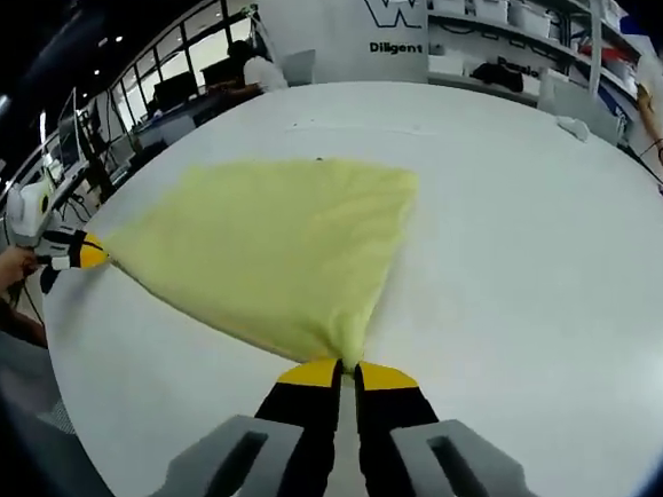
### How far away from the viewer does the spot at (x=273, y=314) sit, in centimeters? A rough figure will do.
about 14 centimeters

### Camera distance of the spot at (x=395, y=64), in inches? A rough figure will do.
about 72 inches

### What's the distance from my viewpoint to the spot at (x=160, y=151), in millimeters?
about 1808 millimeters

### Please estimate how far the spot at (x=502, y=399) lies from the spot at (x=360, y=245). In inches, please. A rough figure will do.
about 5 inches

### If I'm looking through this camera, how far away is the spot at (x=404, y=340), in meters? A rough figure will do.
about 0.13 meters

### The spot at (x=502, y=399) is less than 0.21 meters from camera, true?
yes

